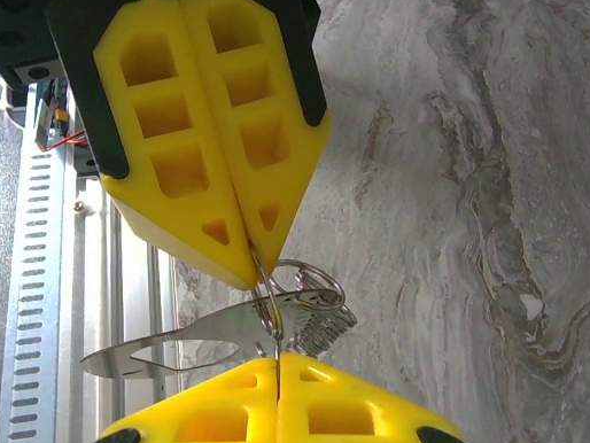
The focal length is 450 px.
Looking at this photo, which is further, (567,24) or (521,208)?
(567,24)

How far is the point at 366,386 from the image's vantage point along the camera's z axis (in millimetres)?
79

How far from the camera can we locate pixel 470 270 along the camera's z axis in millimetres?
391

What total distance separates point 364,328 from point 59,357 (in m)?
0.236

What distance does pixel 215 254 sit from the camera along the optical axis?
95 mm

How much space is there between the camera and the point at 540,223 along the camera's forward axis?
416 millimetres

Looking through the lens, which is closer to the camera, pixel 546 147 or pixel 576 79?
pixel 546 147

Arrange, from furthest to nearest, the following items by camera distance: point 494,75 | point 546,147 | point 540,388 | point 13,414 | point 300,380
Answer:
point 494,75 → point 546,147 → point 540,388 → point 13,414 → point 300,380

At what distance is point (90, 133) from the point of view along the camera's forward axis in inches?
3.46

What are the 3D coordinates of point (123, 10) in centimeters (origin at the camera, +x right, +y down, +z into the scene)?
(-3.6, -4.4, 9.1)

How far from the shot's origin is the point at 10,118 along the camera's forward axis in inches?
15.90

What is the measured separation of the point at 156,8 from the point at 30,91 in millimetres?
409

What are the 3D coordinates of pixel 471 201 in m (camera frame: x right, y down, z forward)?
(0.161, -0.019, 0.418)

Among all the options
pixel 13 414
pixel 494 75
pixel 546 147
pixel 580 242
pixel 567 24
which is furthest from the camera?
pixel 567 24

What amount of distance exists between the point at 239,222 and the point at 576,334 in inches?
15.09

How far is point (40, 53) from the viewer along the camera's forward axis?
4.63 inches

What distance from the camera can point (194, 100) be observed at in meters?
0.093

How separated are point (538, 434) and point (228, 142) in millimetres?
363

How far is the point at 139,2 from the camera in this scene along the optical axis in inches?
3.61

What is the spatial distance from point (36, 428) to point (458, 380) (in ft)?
1.032

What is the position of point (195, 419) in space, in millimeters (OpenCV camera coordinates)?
(-16, 32, 72)

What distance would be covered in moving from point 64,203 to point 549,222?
0.433 m
